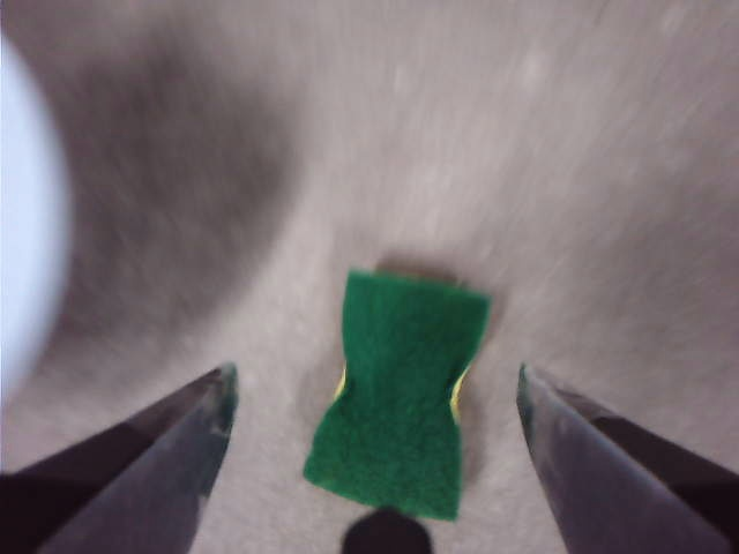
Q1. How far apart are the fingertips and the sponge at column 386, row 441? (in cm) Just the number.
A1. 10

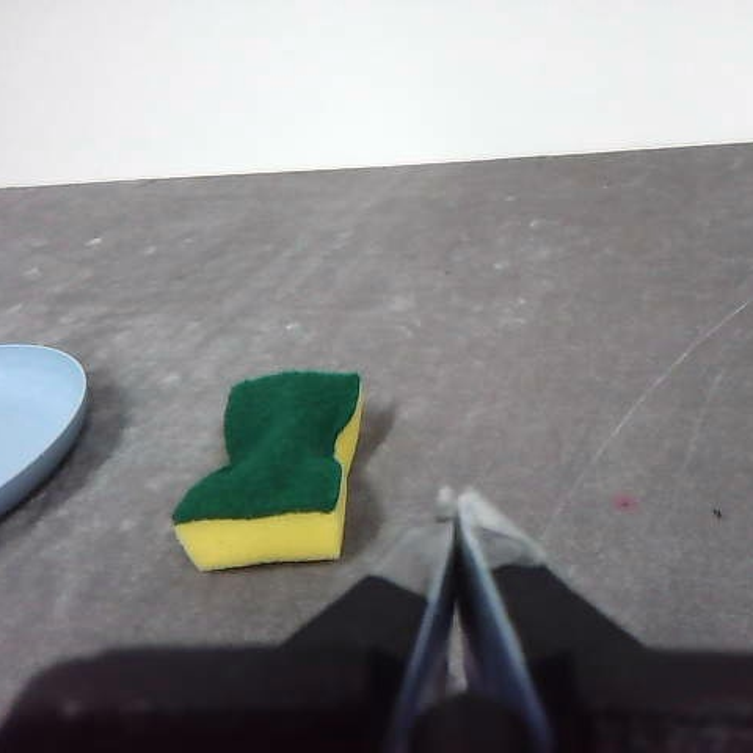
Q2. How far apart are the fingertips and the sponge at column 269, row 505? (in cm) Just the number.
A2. 17

